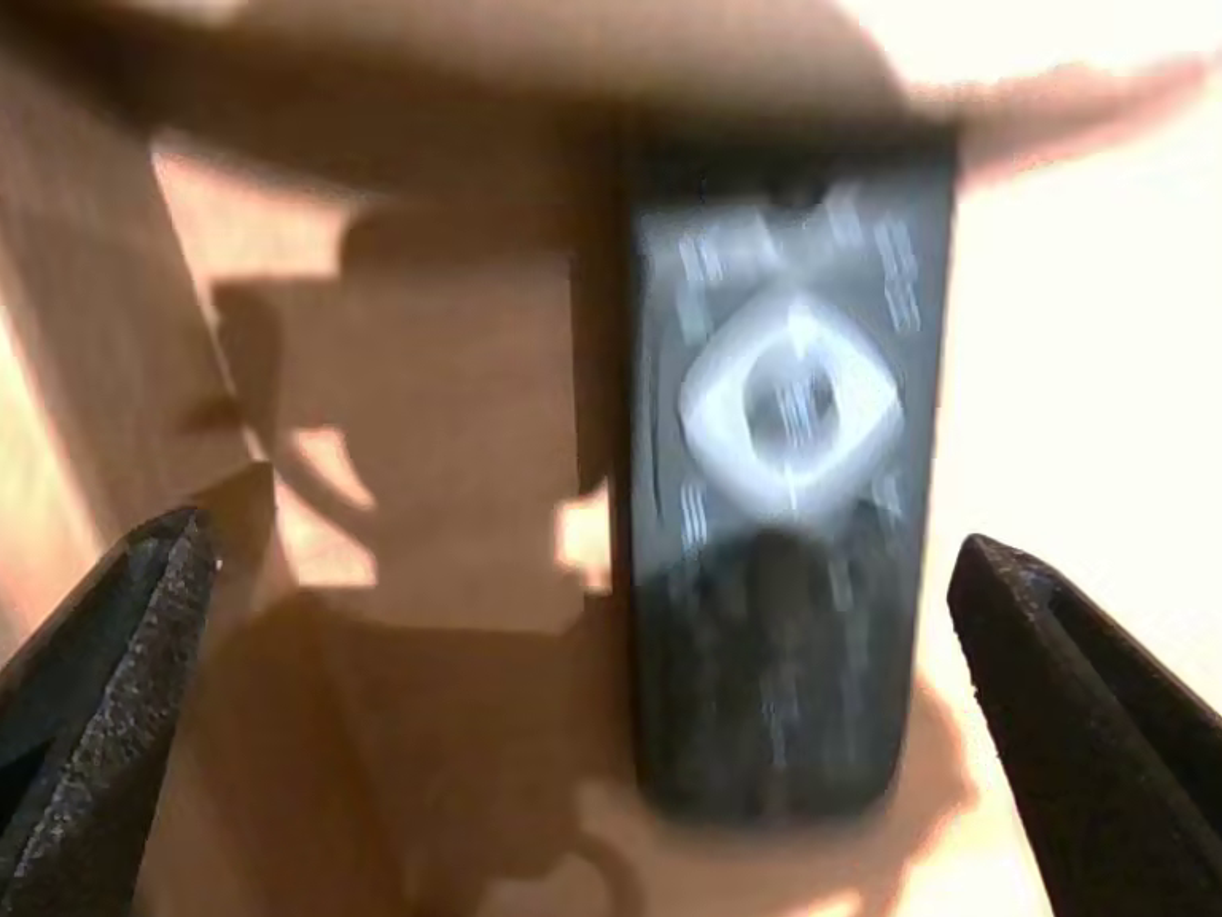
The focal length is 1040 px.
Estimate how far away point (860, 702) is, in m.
0.177
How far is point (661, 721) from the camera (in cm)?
18.1
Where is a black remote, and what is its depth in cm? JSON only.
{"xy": [790, 236], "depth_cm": 15.6}
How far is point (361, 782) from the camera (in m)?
0.203
